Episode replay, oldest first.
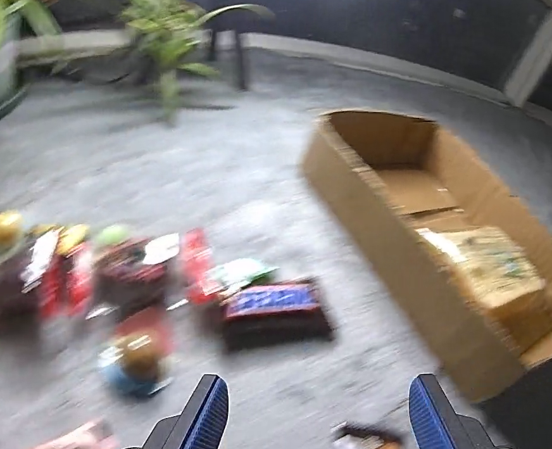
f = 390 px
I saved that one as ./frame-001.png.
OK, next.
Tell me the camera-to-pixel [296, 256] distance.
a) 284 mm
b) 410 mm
a
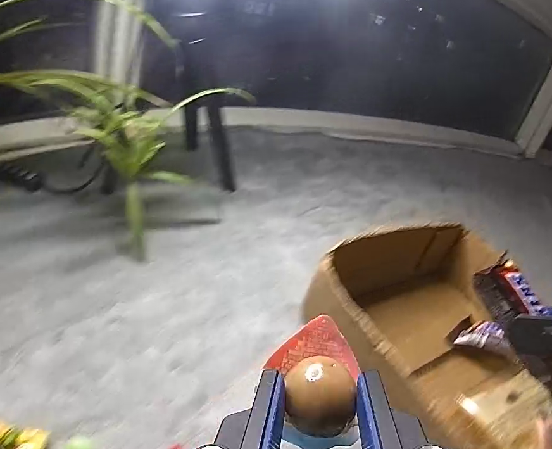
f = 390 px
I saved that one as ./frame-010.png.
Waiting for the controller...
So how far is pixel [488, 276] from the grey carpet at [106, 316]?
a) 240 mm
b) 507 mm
a
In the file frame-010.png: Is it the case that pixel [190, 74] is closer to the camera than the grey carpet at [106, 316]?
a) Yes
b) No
b
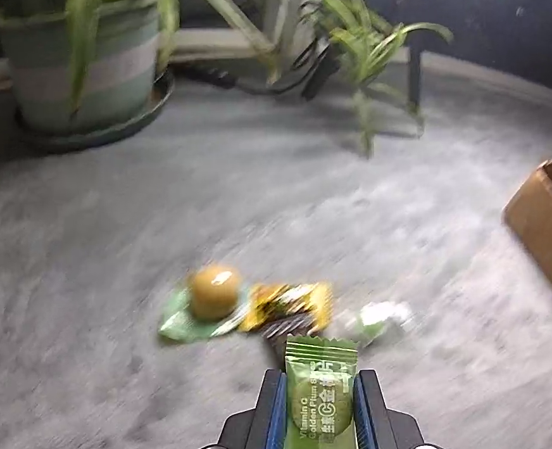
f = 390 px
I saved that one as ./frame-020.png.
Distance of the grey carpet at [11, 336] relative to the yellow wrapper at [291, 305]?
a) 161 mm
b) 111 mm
a
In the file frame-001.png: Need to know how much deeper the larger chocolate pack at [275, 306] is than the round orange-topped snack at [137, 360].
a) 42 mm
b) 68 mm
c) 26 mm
a
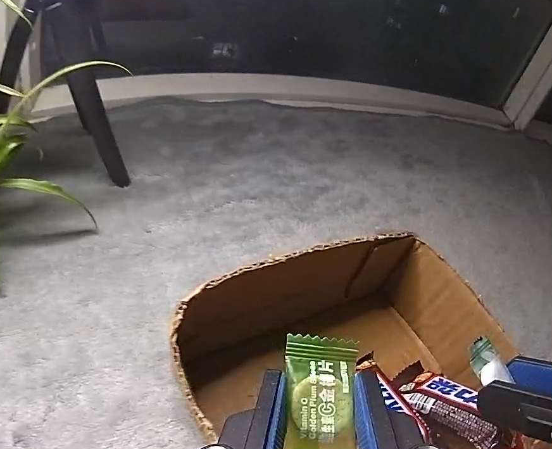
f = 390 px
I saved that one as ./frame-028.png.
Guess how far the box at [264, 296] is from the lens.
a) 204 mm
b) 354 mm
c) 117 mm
a
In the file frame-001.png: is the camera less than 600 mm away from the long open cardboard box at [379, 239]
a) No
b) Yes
b
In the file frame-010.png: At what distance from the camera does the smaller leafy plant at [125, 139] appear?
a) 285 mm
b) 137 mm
a
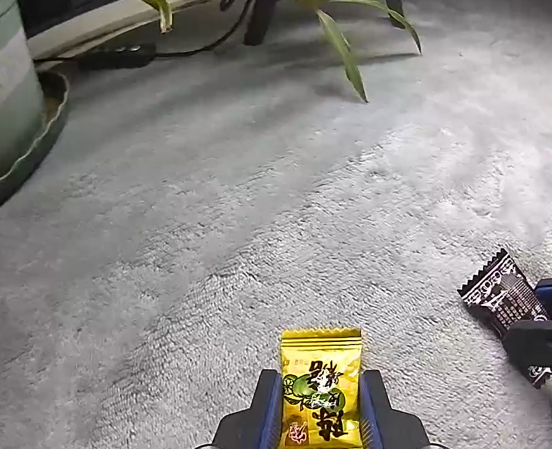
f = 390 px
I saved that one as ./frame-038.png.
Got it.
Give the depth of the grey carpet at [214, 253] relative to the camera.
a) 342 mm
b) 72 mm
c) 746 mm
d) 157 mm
d
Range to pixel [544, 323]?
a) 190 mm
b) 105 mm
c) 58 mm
b
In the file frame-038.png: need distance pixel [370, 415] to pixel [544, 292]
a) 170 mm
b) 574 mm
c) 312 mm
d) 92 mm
d
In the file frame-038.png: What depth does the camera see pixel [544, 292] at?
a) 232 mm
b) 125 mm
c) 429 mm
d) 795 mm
b
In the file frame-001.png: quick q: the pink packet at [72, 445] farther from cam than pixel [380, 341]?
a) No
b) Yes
a
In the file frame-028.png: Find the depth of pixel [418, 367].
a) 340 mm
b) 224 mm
b
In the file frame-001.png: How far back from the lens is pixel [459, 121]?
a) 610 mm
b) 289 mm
a
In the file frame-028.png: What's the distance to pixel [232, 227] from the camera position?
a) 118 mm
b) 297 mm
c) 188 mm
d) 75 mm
b
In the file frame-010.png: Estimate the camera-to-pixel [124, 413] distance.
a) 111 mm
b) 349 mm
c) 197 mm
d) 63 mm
c
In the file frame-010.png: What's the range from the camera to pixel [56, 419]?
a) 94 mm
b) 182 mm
b
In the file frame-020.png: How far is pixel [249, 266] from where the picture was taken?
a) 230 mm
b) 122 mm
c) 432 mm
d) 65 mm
a
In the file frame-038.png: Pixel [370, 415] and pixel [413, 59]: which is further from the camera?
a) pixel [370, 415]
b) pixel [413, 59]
b
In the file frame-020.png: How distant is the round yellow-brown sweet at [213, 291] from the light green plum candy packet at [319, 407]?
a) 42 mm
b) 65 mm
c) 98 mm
c
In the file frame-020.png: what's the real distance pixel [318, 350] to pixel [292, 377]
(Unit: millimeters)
13 mm
